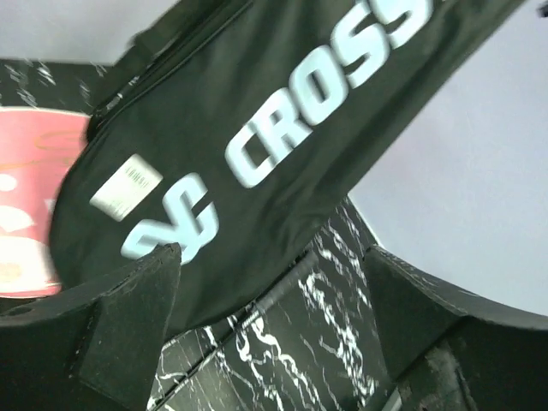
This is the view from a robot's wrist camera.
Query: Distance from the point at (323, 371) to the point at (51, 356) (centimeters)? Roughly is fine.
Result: 52 centimeters
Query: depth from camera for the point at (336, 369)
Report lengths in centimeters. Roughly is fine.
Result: 53 centimeters
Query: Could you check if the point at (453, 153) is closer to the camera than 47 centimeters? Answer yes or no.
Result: no
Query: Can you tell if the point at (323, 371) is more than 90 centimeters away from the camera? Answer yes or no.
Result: no
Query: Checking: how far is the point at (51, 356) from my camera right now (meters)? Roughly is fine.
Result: 0.06 meters
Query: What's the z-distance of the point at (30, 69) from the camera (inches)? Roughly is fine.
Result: 19 inches
